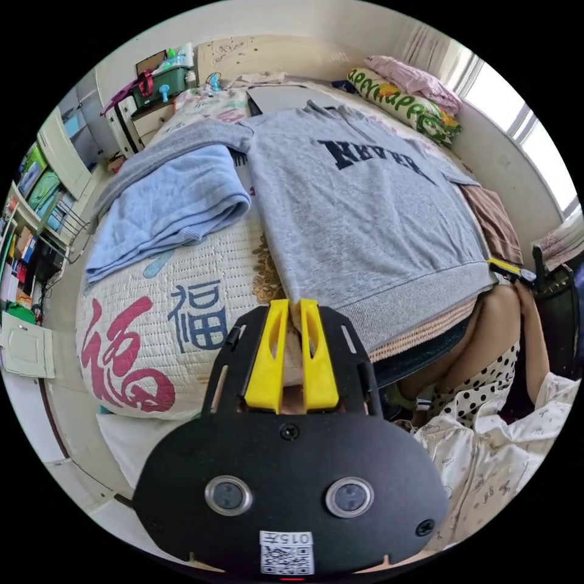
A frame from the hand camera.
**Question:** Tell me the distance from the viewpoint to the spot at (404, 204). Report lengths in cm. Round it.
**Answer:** 32 centimetres

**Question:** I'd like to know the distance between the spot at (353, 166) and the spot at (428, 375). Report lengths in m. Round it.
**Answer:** 0.72 metres

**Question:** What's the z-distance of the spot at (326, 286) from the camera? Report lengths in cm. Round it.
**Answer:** 25 centimetres

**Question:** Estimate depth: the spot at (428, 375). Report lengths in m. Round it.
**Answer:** 0.47 metres

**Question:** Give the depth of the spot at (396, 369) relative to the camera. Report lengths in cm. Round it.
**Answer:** 25 centimetres

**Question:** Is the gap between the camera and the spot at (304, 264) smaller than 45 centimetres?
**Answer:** yes

